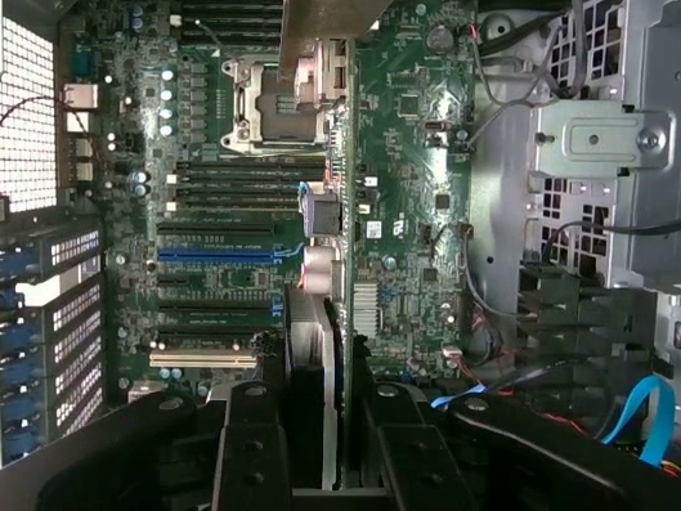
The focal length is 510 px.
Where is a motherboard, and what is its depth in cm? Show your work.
Location: (241, 188)
Edges: (77, 191), (467, 191)
Size in pixels = 467 − 77 = 390 px
Actual size ≈ 30.1 cm
Depth = focal length × actual size ÷ size in pixels = 510 × 30.1 ÷ 390 = 39.4 cm
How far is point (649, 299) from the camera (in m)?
0.325
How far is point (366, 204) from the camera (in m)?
0.380
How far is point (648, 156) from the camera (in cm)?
31.9
